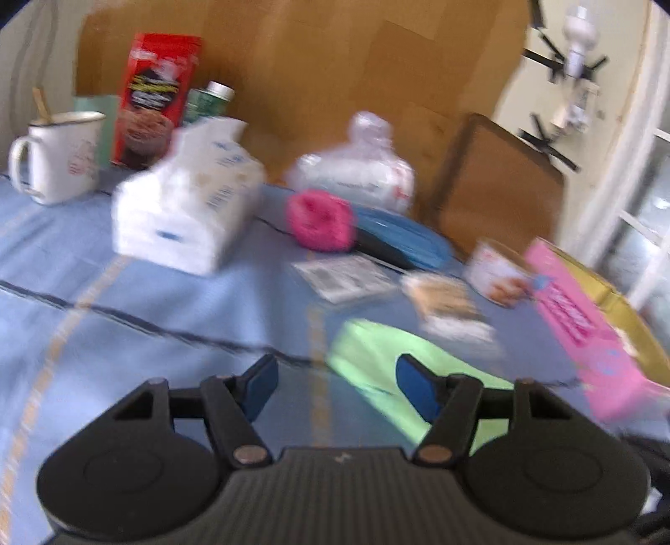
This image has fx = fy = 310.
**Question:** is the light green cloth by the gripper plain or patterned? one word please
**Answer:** plain

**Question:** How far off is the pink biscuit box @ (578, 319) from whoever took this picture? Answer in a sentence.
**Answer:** I'd say 30.0 centimetres.

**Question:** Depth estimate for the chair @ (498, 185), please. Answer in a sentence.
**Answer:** It's 51.5 centimetres away.

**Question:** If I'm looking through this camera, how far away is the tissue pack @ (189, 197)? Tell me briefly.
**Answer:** Around 17.9 centimetres.

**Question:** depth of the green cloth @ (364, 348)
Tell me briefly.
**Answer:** Roughly 20.5 centimetres from the viewpoint.

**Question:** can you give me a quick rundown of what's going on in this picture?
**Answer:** a black gripper is reaching over a messy table covered in blue fabric. there's a white mug, a red pouch, a white tissue pack, a bright pink roll, some small packets and a pink box scattered around, with a light green cloth near the gripper. brown cardboard stands behind it all, and there's a window frame off to the right.

